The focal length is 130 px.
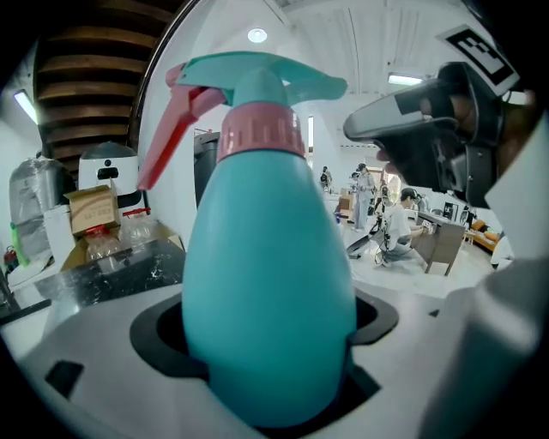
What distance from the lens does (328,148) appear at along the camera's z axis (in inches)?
205.23

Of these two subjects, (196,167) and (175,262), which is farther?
(196,167)

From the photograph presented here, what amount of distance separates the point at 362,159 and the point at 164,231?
20.637ft

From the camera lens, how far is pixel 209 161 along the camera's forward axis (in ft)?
2.36

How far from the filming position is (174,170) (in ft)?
1.45

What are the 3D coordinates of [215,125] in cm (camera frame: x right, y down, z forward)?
(-300.4, -475.8, 546.7)

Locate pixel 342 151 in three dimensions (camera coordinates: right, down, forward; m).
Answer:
(2.960, -2.904, 4.864)

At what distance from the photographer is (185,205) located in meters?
0.51

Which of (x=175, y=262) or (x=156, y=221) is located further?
(x=156, y=221)

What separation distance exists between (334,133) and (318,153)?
2.16 metres

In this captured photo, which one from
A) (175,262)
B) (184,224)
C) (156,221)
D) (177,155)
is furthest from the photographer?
(156,221)

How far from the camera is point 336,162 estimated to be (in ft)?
16.88

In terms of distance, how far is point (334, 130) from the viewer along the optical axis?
10.702ft

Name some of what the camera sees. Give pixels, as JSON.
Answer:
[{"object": "spray bottle", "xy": [266, 256]}]

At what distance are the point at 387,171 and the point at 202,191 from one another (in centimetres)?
87.7

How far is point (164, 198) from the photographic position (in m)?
0.58

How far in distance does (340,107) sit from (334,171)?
3.46 m

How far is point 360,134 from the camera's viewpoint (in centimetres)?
9.7
